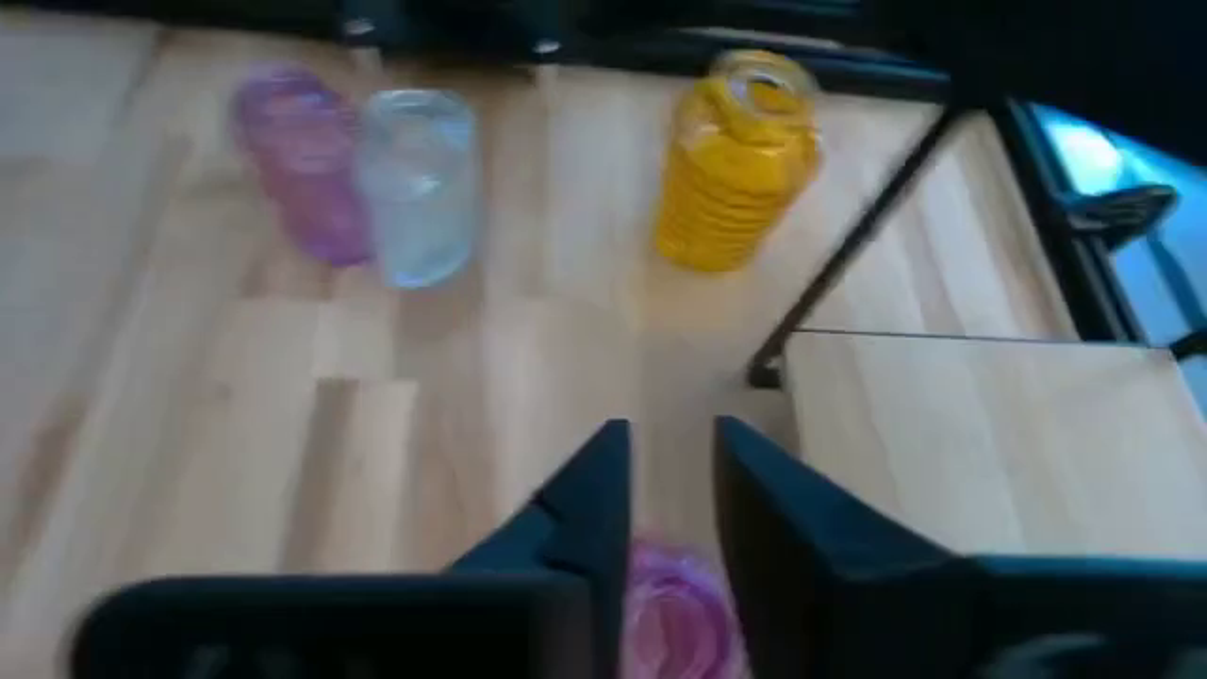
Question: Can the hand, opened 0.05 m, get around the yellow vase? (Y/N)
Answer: N

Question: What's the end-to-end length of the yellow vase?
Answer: I'd guess 0.105 m.

